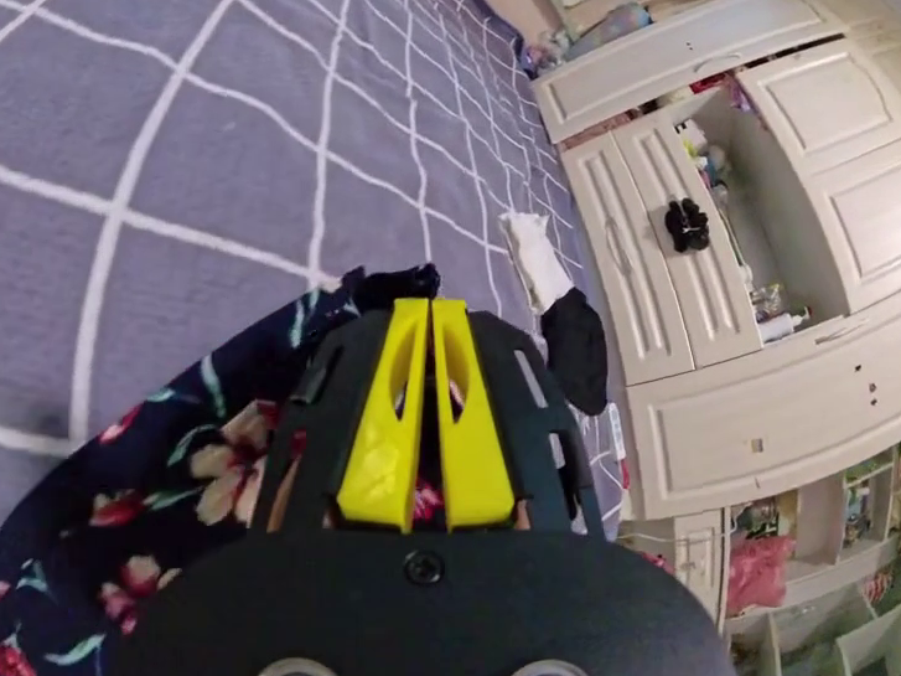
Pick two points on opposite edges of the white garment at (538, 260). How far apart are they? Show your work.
True size: about 23.1 cm
Edge pixels: (521, 214), (554, 303)
Size in the image = sqrt((554 - 521)^2 + (303 - 214)^2) = 95 px
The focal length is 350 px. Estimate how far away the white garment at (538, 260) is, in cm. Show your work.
Depth = focal length * true size / size in the image = 350 * 23.1 / 95 = 85.1 cm
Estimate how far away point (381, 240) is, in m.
0.420
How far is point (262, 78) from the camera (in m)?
0.323
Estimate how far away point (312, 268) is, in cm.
32.7
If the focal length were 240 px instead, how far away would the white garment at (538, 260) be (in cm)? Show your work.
Depth = focal length * true size / size in the image = 240 * 23.1 / 95 = 58.4 cm
